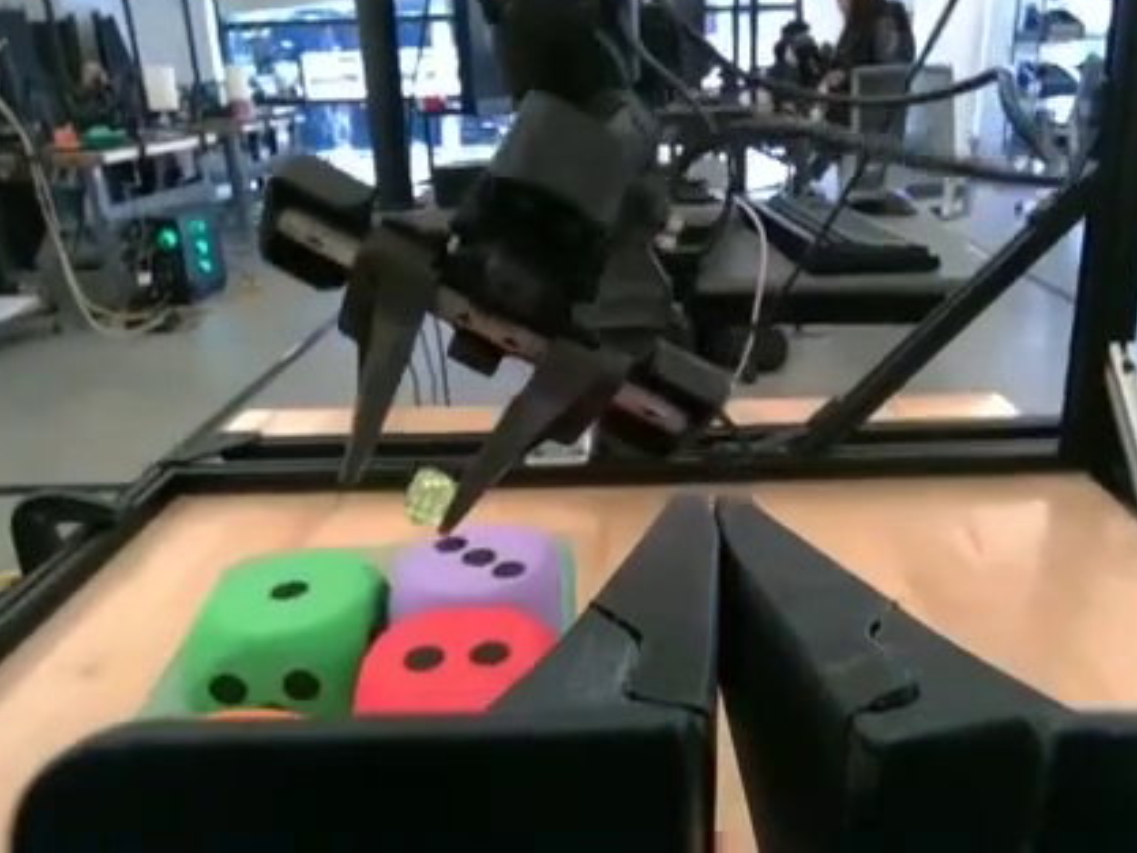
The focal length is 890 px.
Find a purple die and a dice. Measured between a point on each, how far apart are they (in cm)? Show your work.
Purple die: at (492, 565), depth ≈ 43.7 cm
Dice: at (453, 652), depth ≈ 36.8 cm
Offset in the image plane ≈ 2.2 cm
Depth offset = 43.7 - 36.8 = 6.9 cm
Distance = √(offset in the image plane² + depth offset²) = √(2.2² + 6.9²) = 7.2 cm
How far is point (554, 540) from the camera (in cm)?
46.7
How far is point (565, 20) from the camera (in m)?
0.31
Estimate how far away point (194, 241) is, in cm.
463.8
